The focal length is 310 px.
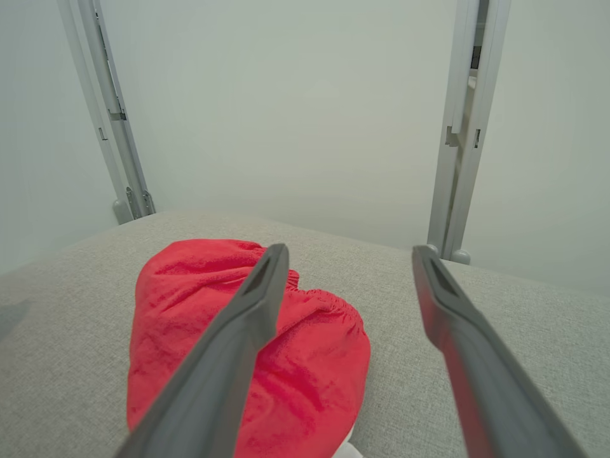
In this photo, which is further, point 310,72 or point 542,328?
point 310,72

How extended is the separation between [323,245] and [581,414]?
32.7 centimetres

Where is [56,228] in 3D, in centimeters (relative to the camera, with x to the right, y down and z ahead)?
(-68.7, -0.3, 93.0)

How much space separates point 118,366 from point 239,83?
2.278ft

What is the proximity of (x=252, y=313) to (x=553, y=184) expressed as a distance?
65.4cm

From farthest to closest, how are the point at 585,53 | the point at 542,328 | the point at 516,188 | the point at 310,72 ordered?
the point at 310,72 > the point at 516,188 > the point at 585,53 > the point at 542,328

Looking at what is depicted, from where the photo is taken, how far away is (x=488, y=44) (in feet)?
1.649

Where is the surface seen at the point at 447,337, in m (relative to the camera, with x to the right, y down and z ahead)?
(0.035, 0.027, 0.074)

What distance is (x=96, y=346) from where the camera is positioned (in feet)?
1.009

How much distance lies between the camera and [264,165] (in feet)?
2.800

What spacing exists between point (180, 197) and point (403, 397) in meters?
1.010

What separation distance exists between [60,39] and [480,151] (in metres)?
1.072

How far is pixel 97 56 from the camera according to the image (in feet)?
3.110

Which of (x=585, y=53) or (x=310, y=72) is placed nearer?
(x=585, y=53)

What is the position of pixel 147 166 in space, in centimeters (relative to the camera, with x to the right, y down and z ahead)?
(-52.6, -20.9, 111.2)

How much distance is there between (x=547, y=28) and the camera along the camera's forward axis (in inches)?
17.76

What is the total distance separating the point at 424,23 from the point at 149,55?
744 millimetres

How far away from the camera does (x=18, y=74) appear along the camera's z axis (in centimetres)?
79.9

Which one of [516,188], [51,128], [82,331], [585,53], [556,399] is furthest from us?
[51,128]

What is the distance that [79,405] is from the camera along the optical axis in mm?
256

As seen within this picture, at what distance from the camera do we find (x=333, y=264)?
1.317 ft

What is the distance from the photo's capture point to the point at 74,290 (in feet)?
1.290

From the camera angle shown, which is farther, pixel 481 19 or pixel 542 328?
pixel 481 19
